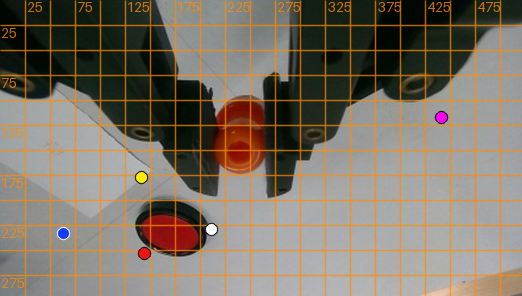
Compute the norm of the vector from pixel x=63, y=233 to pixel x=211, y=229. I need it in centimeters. 16.6cm
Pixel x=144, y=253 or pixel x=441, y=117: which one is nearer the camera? pixel x=441, y=117
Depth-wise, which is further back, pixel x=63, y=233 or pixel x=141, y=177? pixel x=63, y=233
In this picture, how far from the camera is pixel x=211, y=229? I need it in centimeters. 26.8cm
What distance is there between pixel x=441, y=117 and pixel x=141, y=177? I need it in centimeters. 24.0cm
